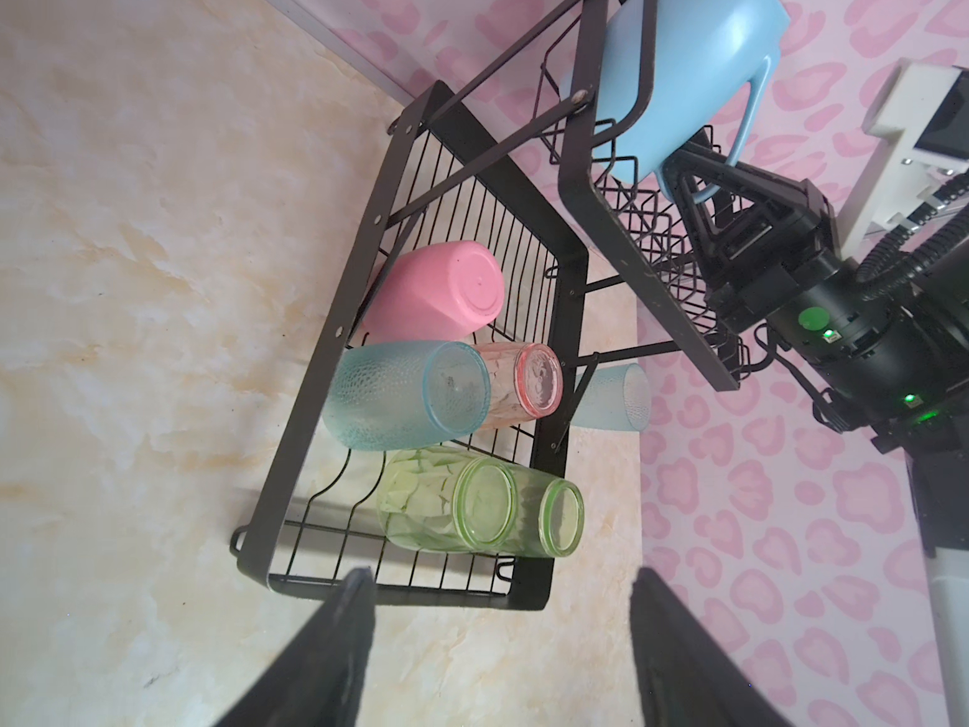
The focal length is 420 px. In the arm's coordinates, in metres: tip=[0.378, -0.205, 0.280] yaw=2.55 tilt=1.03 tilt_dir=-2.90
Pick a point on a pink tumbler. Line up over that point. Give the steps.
Pink tumbler: at (442, 295)
Going straight down, the gripper lands at: (180, 507)
Offset right in the picture: about 0.107 m
Offset up in the picture: about 0.132 m
Picture right, in the arm's axes = (cos(yaw), sin(yaw)) = (cos(2.55), sin(2.55)) = (-0.830, 0.558)
Picture up, in the arm's axes = (-sin(yaw), cos(yaw)) = (-0.558, -0.830)
Move = offset right * picture right + offset up * picture up = 0.107 * (-0.830, 0.558) + 0.132 * (-0.558, -0.830) = (-0.162, -0.050) m
Goal = tip + move = (0.378, -0.205) + (-0.162, -0.050) = (0.216, -0.255) m
Distance to move = sqrt((-0.162)^2 + (-0.050)^2) = 0.170 m
Already lined up (within 0.02 m)? 0.170 >= 0.02, so no
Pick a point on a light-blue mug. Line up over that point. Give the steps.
Light-blue mug: at (720, 20)
Going straight down, the gripper lands at: (180, 507)
Offset right in the picture: about 0.123 m
Offset up in the picture: about 0.225 m
Picture right, in the arm's axes = (cos(yaw), sin(yaw)) = (cos(2.55), sin(2.55)) = (-0.830, 0.558)
Picture up, in the arm's axes = (-sin(yaw), cos(yaw)) = (-0.558, -0.830)
Move = offset right * picture right + offset up * picture up = 0.123 * (-0.830, 0.558) + 0.225 * (-0.558, -0.830) = (-0.228, -0.118) m
Goal = tip + move = (0.378, -0.205) + (-0.228, -0.118) = (0.150, -0.323) m
Distance to move = sqrt((-0.228)^2 + (-0.118)^2) = 0.257 m
Already lined up (within 0.02 m)? 0.257 >= 0.02, so no
